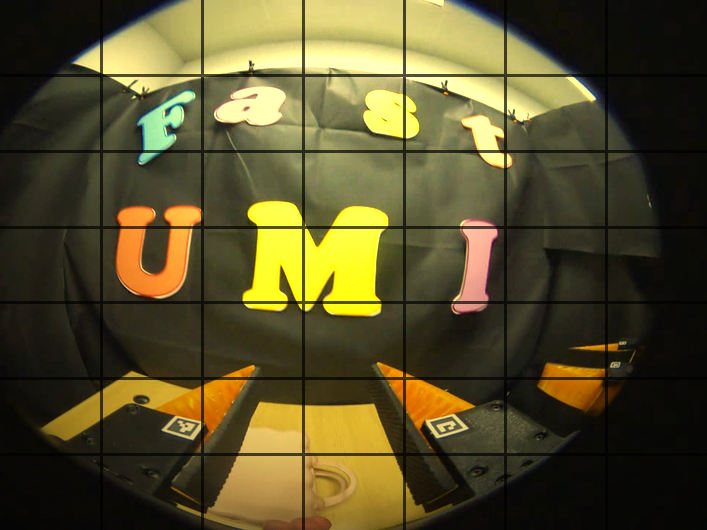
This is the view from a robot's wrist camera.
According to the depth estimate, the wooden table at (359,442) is 40.1 centimeters from the camera.
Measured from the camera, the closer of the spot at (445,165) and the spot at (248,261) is the spot at (248,261).
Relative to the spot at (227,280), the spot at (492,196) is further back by 12.6 centimeters.
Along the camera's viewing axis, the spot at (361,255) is 54.1 centimeters out.
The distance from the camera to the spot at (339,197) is 53.1 centimeters.
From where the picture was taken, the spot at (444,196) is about 58.9 centimeters away.
